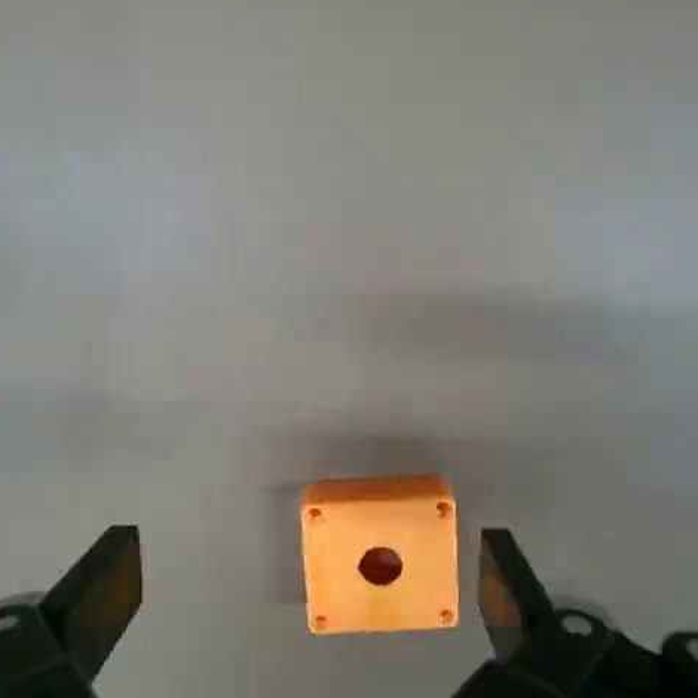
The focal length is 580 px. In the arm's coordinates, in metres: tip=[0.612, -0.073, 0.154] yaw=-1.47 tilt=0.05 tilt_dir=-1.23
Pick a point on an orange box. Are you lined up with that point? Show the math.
Orange box: pixel (379, 535)
Spot straight below the gripper: (320, 410)
Error right in the picture: about 0.029 m
Error up in the picture: about -0.055 m
Picture right, in the arm's axes = (cos(yaw), sin(yaw)) = (cos(-1.47), sin(-1.47)) = (0.101, -0.995)
Picture up, in the arm's axes = (-sin(yaw), cos(yaw)) = (0.995, 0.101)
Move = error right * picture right + error up * picture up = 0.029 * (0.101, -0.995) + (-0.055) * (0.995, 0.101) = (-0.052, -0.034) m
New position = tip + move = (0.612, -0.073) + (-0.052, -0.034) = (0.560, -0.107) m
Distance to move = sqrt((-0.052)^2 + (-0.034)^2) = 0.062 m
Lined up (within 0.02 m)? 0.062 >= 0.02, so no
